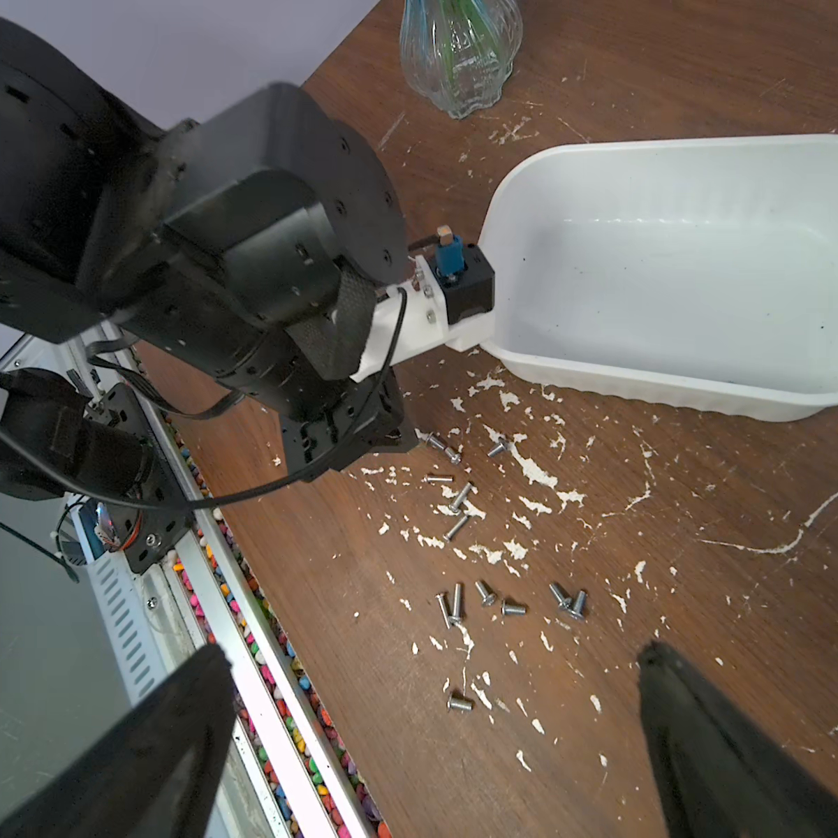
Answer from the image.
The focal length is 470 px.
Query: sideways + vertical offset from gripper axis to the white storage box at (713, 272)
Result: right 201 millimetres, then up 18 millimetres
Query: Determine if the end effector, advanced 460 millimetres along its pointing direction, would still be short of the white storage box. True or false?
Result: false
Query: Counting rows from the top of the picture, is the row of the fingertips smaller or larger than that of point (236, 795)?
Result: smaller
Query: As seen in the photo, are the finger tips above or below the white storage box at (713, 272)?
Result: below
